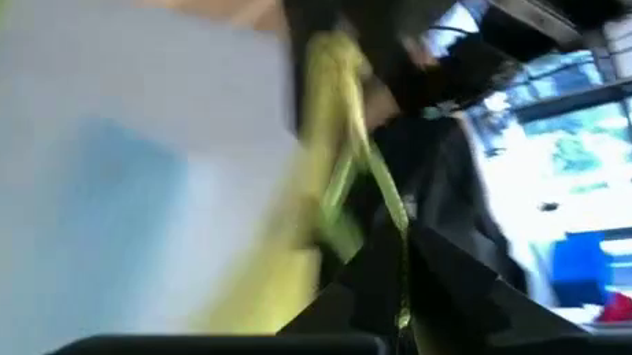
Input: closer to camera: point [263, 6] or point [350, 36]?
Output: Between point [263, 6] and point [350, 36], the one more in the foreground is point [350, 36].
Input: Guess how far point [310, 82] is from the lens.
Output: From the viewpoint of this photo, point [310, 82] is 0.125 m away.
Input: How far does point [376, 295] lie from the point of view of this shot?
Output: In camera coordinates, point [376, 295] has a depth of 0.068 m.
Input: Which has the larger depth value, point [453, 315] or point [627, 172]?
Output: Ranking point [453, 315] and point [627, 172] by depth, the farther comes out as point [627, 172].
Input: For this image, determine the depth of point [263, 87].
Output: From where the picture was taken, point [263, 87] is about 0.440 m away.
